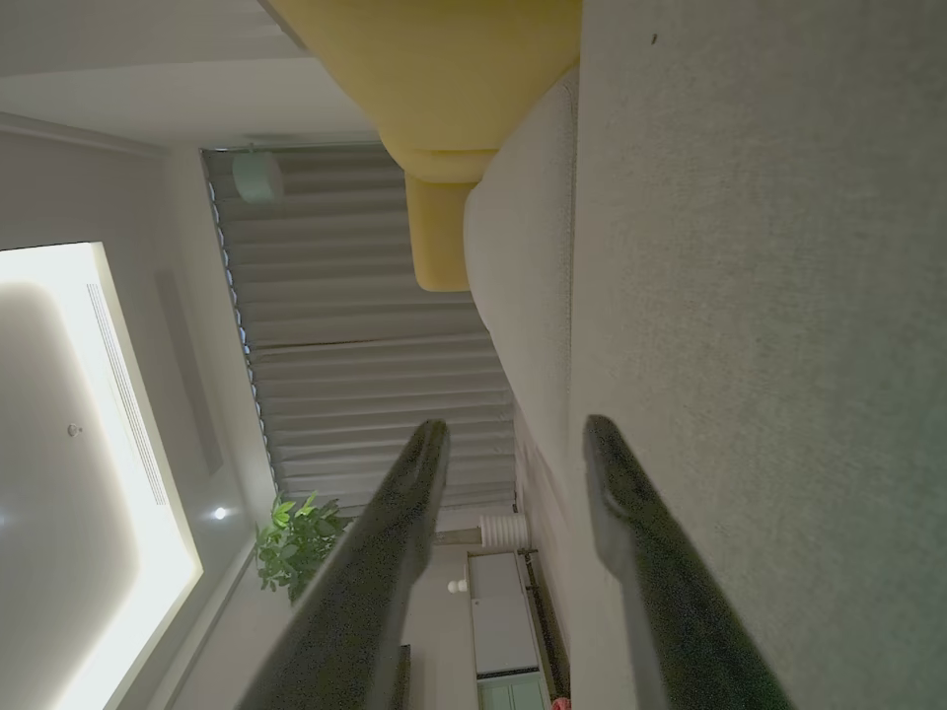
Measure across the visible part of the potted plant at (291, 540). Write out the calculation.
Physical size ≈ 66.1 cm
Opposite edges: (261, 585), (315, 507)
Size in pixels = √((315 − 261)² + (585 − 507)²) = 95 px
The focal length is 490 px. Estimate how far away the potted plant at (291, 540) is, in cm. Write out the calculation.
Distance = focal length × physical size ÷ size in pixels = 490 × 66.1 ÷ 95 = 340.9 cm
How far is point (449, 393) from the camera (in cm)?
403.4
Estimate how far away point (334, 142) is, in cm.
321.7
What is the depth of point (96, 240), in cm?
265.0
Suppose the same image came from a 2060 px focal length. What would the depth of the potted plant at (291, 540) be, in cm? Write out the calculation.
Distance = focal length × physical size ÷ size in pixels = 2060 × 66.1 ÷ 95 = 1433.3 cm
